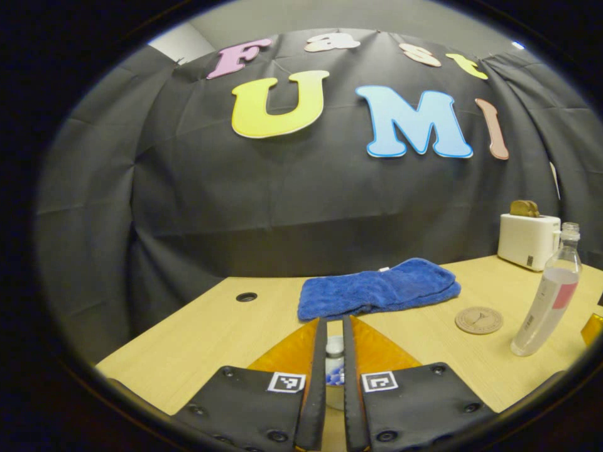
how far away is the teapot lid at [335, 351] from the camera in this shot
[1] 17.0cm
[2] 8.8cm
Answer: [2]
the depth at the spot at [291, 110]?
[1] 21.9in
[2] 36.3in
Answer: [1]
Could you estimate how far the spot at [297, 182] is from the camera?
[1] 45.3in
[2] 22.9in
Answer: [2]
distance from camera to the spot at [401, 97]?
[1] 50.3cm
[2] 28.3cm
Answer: [1]
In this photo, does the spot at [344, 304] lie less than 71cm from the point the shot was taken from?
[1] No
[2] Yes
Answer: [2]
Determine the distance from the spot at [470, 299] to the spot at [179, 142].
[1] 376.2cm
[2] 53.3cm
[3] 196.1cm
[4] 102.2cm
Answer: [4]
